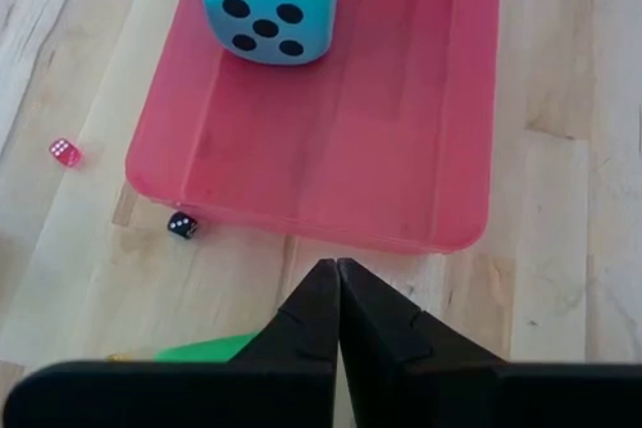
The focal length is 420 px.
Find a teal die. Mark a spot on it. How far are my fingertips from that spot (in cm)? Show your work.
Where the fingertips would meet: pixel (337, 273), depth ≈ 11.0 cm
Teal die: pixel (268, 3), depth ≈ 24.1 cm
Ahead = object depth - fingertip depth = 24.1 - 11.0 = 13.1 cm
Right of the fingertips ≈ -2.8 cm
Down from the fingertips ≈ -13.4 cm
Distance = √(ahead² + right² + down²) = √(13.1² + (-2.8)² + (-13.4)²) = 18.9 cm
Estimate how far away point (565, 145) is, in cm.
28.2
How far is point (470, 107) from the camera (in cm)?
29.2
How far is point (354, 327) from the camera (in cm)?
8.4
